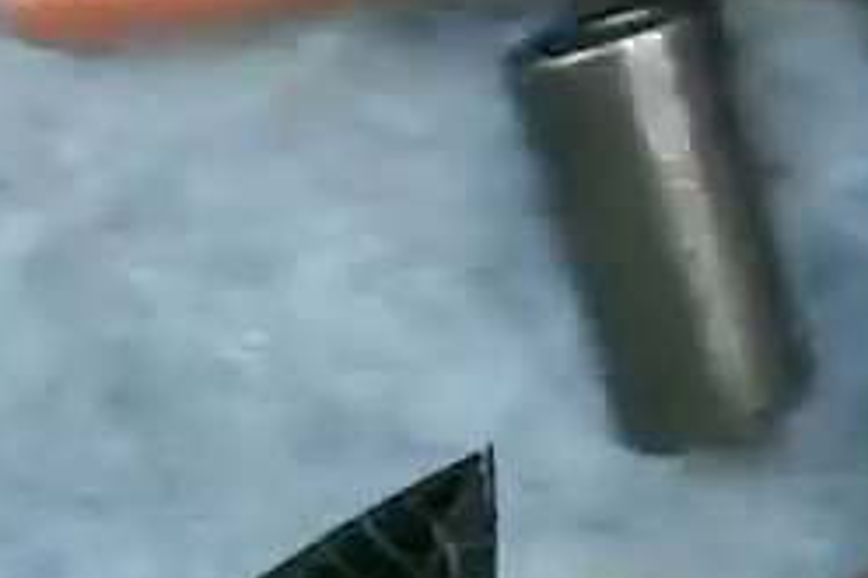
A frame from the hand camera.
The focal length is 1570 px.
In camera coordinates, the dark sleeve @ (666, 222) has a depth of 118 millimeters.
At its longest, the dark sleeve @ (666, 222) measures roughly 36 millimeters.
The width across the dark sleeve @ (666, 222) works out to 16 millimeters.
